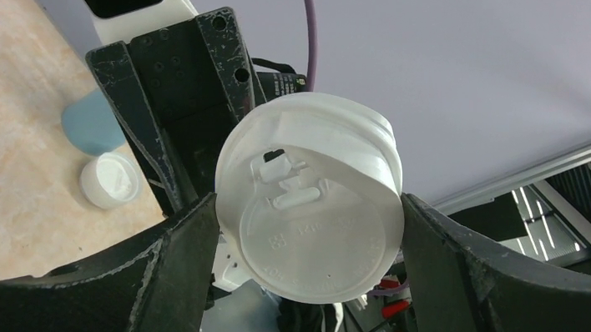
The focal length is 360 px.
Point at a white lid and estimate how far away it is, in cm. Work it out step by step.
Pixel: (310, 208)
Edge pixels: (309, 93), (309, 302)
Span in the image = 302 - 93 = 209 px
Actual span: about 8.6 cm
Depth = focal length * actual span / span in the image = 360 * 8.6 / 209 = 14.8 cm
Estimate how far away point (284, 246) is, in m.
0.144
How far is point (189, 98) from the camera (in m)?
0.208
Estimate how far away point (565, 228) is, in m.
3.972
